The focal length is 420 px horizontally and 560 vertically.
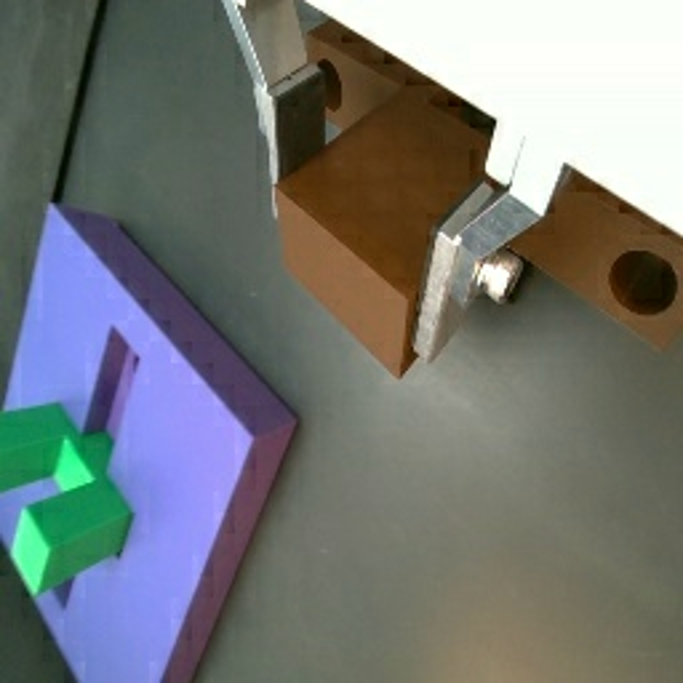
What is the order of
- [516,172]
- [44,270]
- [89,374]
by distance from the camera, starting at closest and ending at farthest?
1. [516,172]
2. [89,374]
3. [44,270]

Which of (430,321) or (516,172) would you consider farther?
(430,321)

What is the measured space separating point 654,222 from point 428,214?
7.9 cm

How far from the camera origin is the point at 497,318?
0.756ft

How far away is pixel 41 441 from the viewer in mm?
294

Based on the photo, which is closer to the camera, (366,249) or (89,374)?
(366,249)

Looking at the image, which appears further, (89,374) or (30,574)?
(89,374)

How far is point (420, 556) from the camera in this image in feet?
0.83

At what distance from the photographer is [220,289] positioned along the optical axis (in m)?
0.32

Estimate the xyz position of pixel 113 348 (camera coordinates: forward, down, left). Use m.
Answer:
(0.305, 0.002, 0.162)

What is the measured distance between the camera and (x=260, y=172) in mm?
299

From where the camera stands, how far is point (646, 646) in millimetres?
203

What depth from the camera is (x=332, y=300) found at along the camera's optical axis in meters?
0.16

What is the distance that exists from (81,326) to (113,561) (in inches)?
5.20

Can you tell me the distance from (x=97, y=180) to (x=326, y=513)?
307 mm

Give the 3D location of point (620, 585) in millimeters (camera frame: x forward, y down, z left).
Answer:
(208, 91, -144)

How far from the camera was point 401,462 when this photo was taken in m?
0.26

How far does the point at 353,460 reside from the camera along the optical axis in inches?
10.71

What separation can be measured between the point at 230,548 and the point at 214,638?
89 mm

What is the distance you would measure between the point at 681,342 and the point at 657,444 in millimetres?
38

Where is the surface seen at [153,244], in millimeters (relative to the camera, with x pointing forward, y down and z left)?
(349, -63, 151)

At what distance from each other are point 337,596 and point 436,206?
0.693ft

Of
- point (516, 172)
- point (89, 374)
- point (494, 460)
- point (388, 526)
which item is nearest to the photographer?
point (516, 172)
